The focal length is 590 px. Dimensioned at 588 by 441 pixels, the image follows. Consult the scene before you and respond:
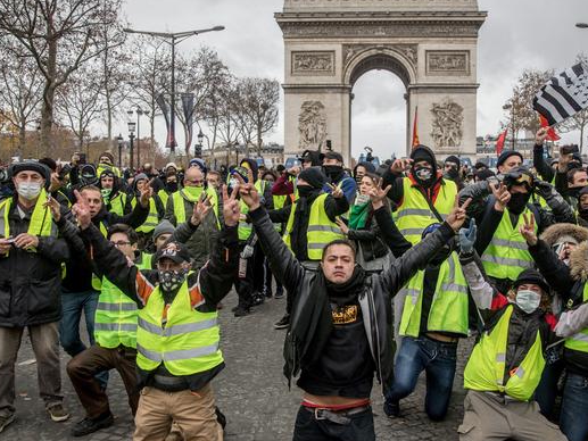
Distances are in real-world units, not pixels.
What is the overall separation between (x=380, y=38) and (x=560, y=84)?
29.7 m

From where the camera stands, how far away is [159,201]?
9.46 m

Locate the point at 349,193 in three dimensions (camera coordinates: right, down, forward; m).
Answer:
(0.64, -0.31, 6.80)

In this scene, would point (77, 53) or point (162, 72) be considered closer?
point (77, 53)

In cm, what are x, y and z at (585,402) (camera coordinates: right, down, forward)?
(220, 138, 439)

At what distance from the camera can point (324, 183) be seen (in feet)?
24.2

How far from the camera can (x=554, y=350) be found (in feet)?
15.5

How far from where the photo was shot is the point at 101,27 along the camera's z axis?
24.4 meters

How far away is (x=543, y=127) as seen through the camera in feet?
21.2

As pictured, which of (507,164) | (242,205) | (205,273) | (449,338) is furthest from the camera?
(242,205)

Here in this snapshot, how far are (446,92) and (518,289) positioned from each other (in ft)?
105

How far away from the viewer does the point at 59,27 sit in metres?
24.4

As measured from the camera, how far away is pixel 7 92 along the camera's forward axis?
37.5m

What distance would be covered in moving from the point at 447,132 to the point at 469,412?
31634 millimetres

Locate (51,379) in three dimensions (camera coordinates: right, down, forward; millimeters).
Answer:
(-2091, 1372, 5262)

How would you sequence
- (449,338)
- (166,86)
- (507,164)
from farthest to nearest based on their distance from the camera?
(166,86) → (507,164) → (449,338)

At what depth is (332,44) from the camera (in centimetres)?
3507

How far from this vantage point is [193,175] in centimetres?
822

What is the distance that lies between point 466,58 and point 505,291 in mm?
31850

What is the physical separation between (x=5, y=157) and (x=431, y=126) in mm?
49786

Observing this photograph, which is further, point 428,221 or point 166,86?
point 166,86

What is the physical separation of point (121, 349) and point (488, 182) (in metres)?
3.50

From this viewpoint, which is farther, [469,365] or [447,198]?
[447,198]
